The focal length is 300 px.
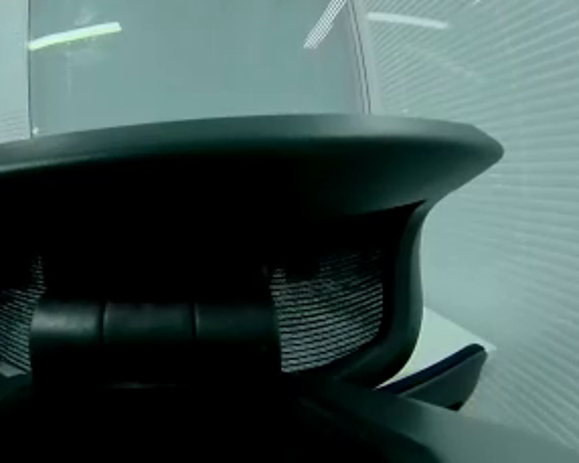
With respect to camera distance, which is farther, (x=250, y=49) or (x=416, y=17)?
(x=250, y=49)

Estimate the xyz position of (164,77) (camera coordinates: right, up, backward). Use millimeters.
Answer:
(-403, 555, -950)

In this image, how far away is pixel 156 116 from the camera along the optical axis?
95.7 centimetres

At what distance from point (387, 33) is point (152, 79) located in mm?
818

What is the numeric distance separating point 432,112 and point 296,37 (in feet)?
1.84

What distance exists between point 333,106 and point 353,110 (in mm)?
82

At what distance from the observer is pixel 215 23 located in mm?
981

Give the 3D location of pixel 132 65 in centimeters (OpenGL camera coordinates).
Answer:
(-51.6, 61.1, -90.9)

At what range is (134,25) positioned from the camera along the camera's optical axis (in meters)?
0.89

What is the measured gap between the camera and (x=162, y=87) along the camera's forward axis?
3.123 feet

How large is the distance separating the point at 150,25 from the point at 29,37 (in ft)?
1.67

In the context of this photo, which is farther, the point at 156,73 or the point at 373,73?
the point at 373,73

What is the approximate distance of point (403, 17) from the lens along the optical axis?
87.1 cm

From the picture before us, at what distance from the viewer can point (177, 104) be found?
0.97m

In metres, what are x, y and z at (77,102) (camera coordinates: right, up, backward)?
(-0.725, 0.487, -0.863)

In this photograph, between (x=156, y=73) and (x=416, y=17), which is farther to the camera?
(x=156, y=73)

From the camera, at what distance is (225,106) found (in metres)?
1.02

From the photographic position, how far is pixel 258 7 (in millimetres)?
1020

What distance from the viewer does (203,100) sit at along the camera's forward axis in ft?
3.28

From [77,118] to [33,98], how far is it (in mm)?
219

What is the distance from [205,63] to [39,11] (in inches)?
29.09
